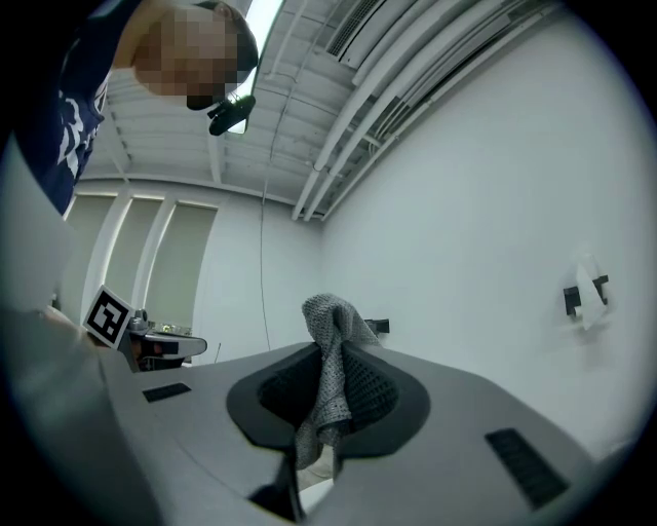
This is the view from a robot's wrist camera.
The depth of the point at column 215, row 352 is 1.42 m.
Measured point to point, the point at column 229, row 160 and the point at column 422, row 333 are 2.86 m apart.
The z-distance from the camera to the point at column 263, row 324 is 1.77 m.
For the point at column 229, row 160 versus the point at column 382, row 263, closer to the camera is the point at column 382, row 263.
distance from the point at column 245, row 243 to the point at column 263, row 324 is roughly 1.10 m
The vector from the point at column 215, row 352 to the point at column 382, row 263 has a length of 2.06 m.
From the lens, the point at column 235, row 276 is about 1.81 m away.
